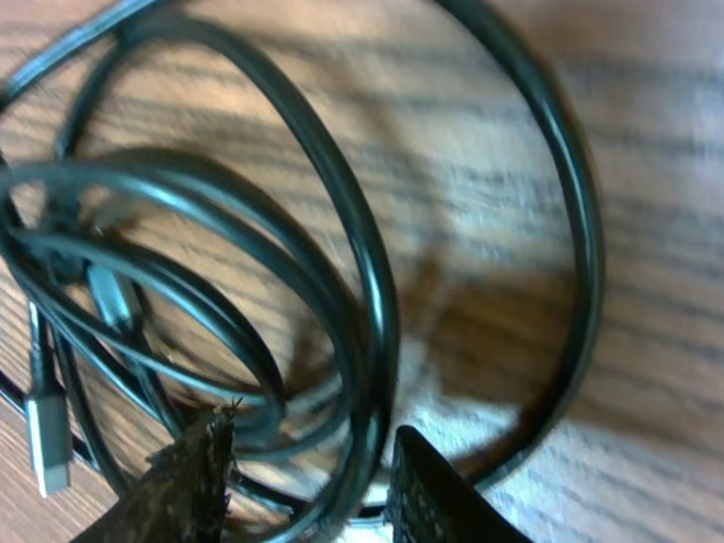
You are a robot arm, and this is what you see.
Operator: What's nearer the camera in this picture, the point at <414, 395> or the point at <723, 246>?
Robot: point at <723, 246>
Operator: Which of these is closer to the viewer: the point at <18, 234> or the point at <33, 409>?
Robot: point at <18, 234>
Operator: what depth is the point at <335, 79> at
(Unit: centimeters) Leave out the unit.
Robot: 10.0
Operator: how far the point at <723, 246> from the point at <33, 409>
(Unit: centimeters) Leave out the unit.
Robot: 17.1
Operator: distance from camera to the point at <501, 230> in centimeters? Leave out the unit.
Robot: 9.6
